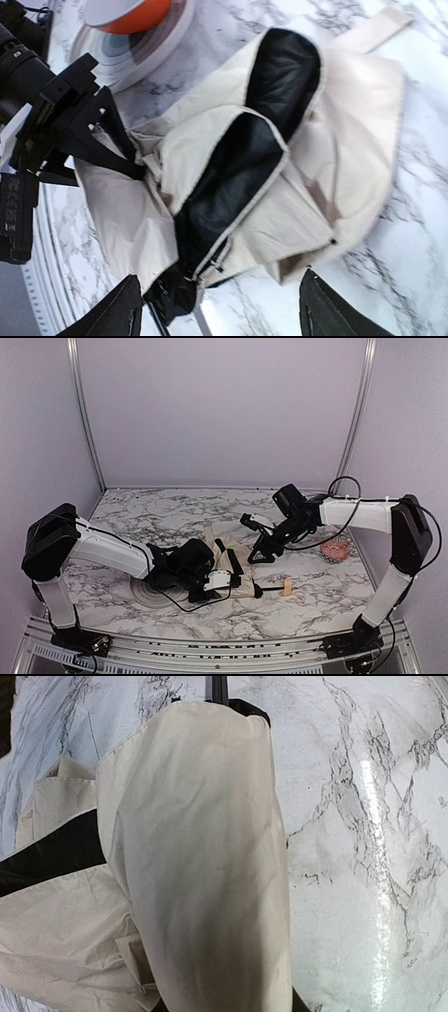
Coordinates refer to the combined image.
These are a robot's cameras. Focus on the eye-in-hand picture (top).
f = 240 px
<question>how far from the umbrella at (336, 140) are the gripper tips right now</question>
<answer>Approximately 5.0 inches.</answer>
